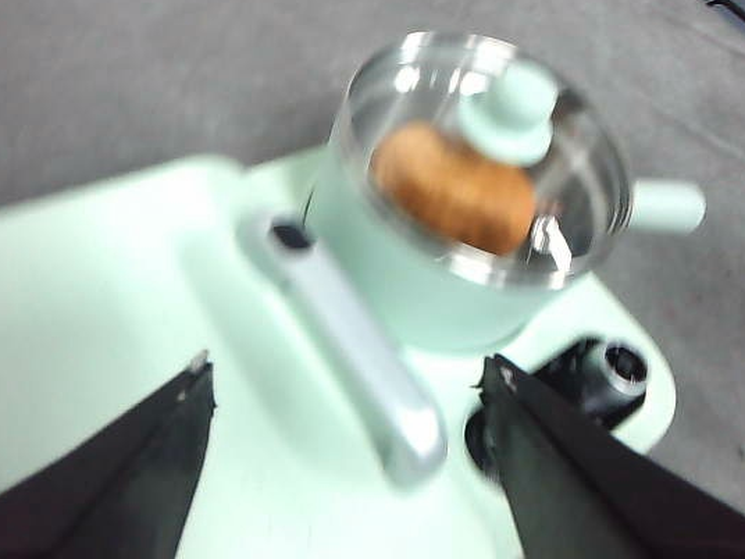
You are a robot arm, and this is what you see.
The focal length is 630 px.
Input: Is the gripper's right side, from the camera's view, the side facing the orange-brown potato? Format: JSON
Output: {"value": "yes"}
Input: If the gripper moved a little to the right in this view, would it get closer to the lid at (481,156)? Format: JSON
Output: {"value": "yes"}
